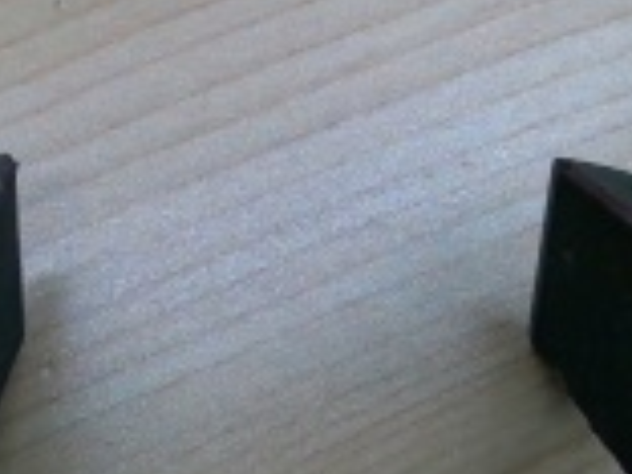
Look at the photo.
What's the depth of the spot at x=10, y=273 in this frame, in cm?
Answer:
8.4cm
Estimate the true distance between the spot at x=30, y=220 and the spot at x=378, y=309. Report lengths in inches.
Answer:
1.8in
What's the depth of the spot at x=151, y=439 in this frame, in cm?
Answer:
10.1cm
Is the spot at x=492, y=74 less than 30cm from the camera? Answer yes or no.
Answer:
yes
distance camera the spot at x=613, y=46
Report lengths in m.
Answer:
0.134m
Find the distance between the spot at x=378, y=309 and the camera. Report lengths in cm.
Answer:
11.2cm
